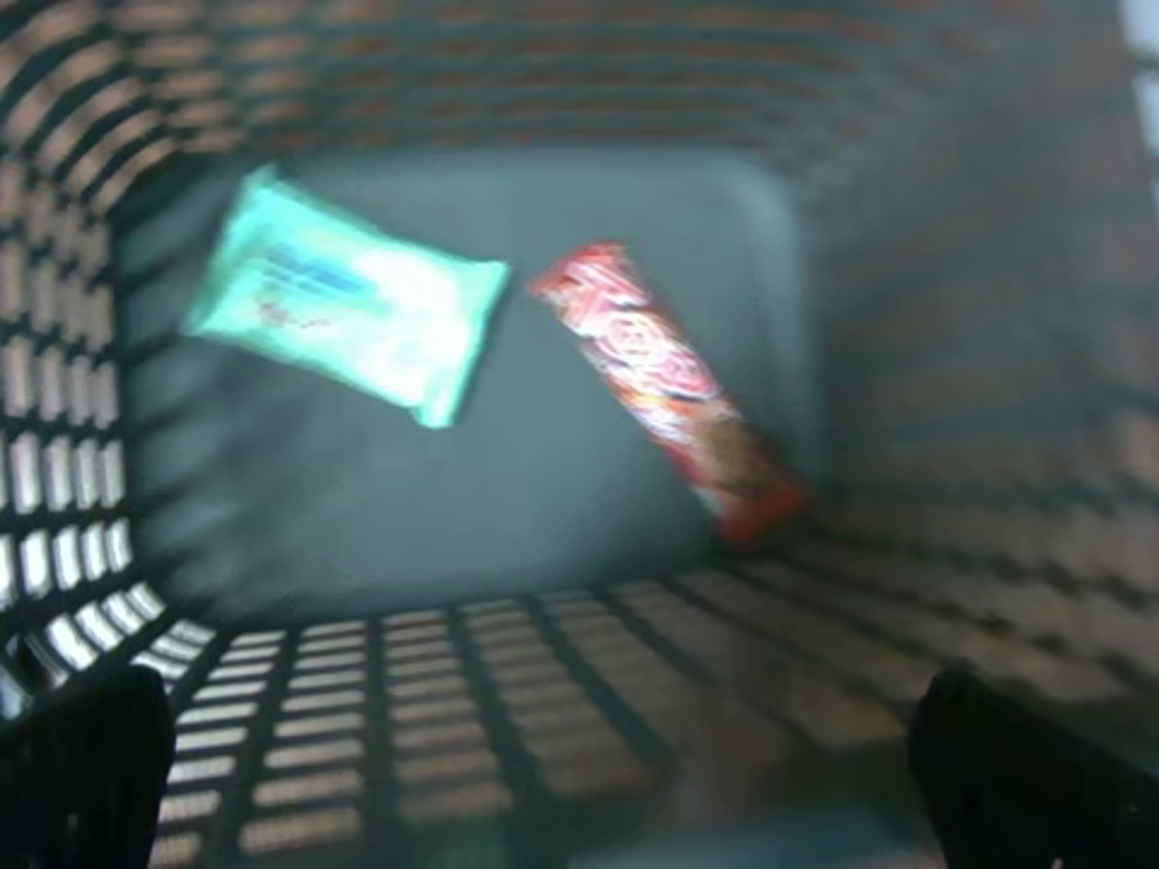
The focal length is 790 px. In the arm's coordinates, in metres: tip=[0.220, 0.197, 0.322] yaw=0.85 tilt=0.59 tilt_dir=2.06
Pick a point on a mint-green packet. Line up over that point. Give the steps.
Mint-green packet: pixel (341, 300)
Going straight down, the gripper lands at: (395, 553)
Error right in the image ≈ -0.030 m
Error up in the image ≈ 0.122 m
Image right, in the arm's axes = (cos(yaw), sin(yaw)) = (cos(0.85), sin(0.85)) = (0.660, 0.751)
Image up, in the arm's axes = (-sin(yaw), cos(yaw)) = (-0.751, 0.660)
Move = error right × image right + error up × image up = -0.030 × (0.660, 0.751) + 0.122 × (-0.751, 0.660) = (-0.111, 0.058) m
Target = tip + move = (0.220, 0.197) + (-0.111, 0.058) = (0.109, 0.255) m
Distance to move = √((-0.111)² + 0.058²) = 0.125 m
Already lined up (within 0.02 m)? 0.125 ≥ 0.02, so no
